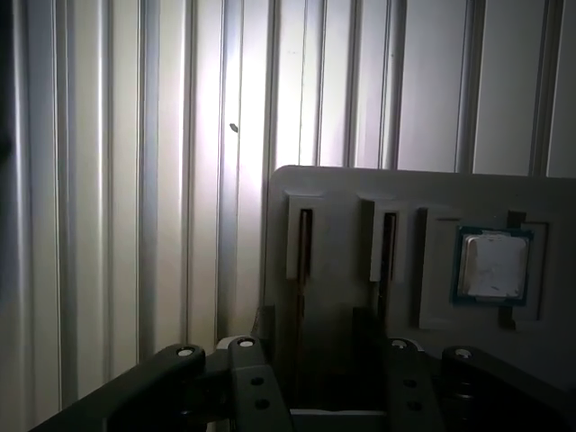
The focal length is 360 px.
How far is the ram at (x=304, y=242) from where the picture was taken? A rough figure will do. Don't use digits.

sixteen centimetres

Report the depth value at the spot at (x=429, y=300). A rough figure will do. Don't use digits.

seventeen centimetres

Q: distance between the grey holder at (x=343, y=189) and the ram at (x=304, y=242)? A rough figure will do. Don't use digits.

three centimetres

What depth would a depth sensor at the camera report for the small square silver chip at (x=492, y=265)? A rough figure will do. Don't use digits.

seventeen centimetres

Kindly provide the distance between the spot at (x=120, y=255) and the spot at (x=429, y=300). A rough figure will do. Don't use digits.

fifteen centimetres

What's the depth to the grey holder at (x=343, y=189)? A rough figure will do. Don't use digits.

seventeen centimetres

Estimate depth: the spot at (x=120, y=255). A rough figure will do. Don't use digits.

eighteen centimetres

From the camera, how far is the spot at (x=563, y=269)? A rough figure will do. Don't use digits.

eighteen centimetres

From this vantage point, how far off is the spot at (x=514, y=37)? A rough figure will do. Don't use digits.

eighteen centimetres

